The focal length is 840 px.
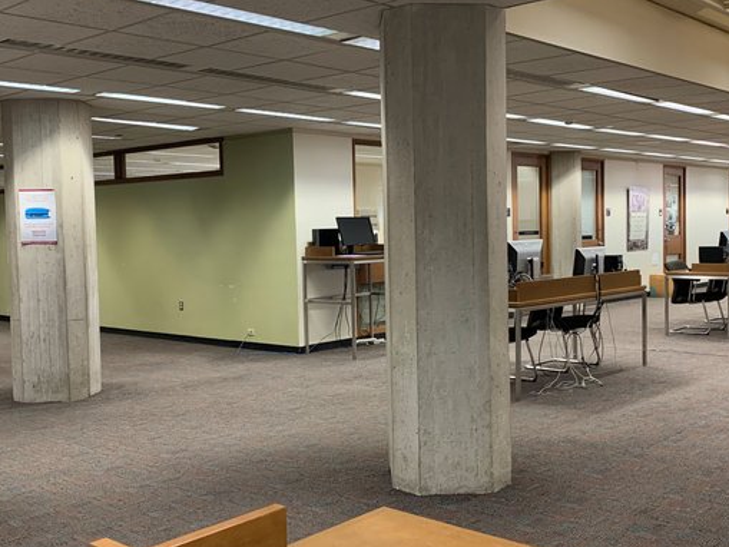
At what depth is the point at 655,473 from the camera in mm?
5100

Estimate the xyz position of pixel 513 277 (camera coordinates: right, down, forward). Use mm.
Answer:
(1465, 35, 8201)

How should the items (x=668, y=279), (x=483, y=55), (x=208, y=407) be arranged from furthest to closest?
1. (x=668, y=279)
2. (x=208, y=407)
3. (x=483, y=55)

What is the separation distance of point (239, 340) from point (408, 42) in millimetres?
7256

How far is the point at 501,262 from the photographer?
195 inches

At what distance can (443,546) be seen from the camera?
1.87m

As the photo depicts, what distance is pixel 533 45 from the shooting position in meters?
5.99

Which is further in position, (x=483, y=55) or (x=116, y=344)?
(x=116, y=344)

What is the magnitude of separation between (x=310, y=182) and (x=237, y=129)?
1.12 m

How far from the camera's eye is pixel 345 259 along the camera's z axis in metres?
10.1

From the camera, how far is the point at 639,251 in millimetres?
17301

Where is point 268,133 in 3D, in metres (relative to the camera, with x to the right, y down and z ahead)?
(-1.22, -1.78, 10.79)

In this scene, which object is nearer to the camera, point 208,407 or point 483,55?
point 483,55

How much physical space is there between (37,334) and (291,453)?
3376mm

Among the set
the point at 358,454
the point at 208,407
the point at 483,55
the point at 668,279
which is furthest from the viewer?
the point at 668,279

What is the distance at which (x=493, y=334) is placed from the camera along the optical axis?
4.89m

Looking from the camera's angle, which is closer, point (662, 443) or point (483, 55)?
point (483, 55)

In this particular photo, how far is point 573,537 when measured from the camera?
13.4 ft

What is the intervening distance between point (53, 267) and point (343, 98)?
10.3ft

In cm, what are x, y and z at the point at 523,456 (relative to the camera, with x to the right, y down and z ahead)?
(107, 123, 559)

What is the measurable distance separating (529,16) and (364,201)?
20.8ft

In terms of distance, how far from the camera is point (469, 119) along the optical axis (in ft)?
15.6

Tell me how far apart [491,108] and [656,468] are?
2.47 metres
